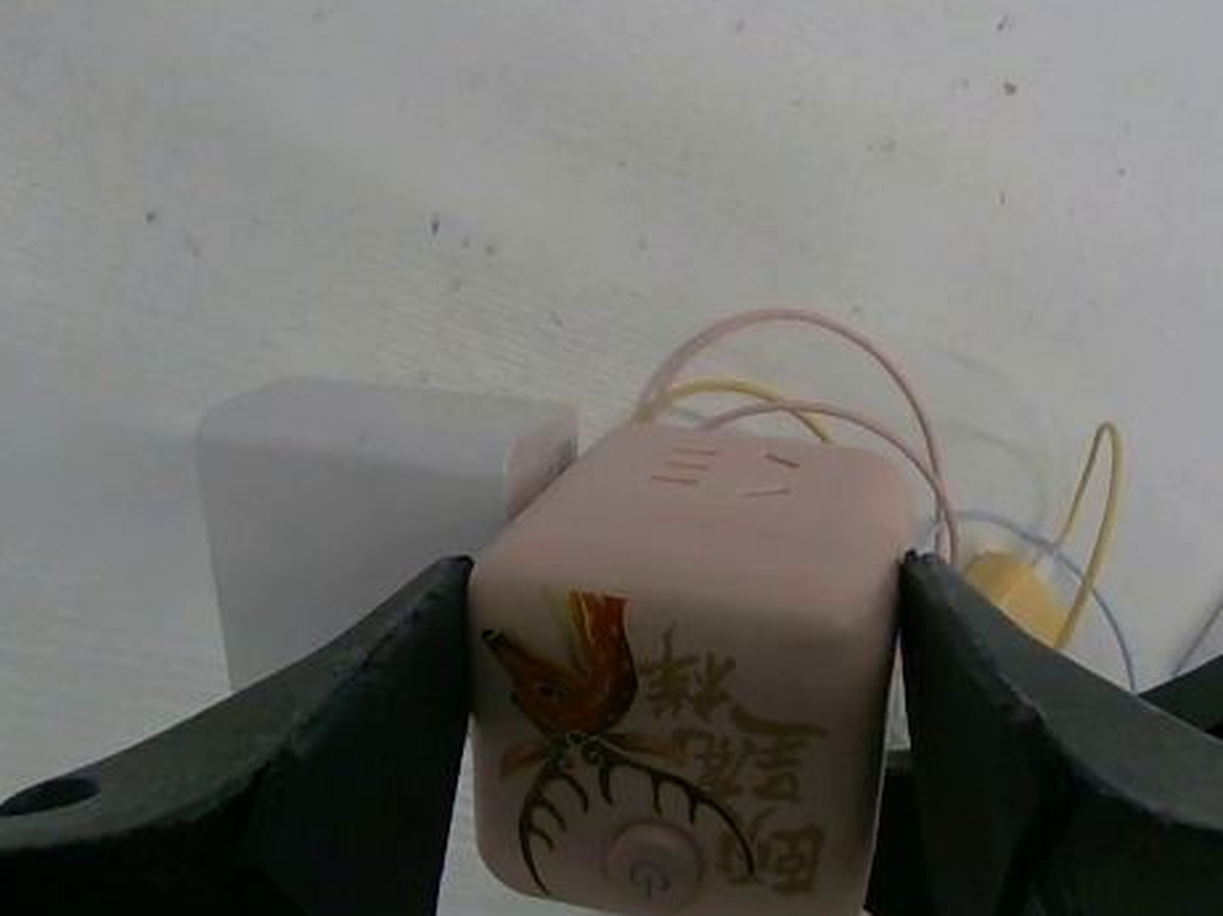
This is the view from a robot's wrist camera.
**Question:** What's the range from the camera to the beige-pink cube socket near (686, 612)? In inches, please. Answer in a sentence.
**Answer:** The beige-pink cube socket near (686, 612) has a depth from the camera of 5.0 in.

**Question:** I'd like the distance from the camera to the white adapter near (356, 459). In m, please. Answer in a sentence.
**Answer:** Seen from the camera, the white adapter near (356, 459) lies at a depth of 0.176 m.

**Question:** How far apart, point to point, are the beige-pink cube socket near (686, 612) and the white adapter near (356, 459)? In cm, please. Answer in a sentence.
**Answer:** The Euclidean distance from the beige-pink cube socket near (686, 612) to the white adapter near (356, 459) measures 7.9 cm.

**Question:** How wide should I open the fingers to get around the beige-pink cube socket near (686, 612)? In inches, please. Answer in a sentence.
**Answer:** To fit around the beige-pink cube socket near (686, 612), the fingers should spread 2.1 in.

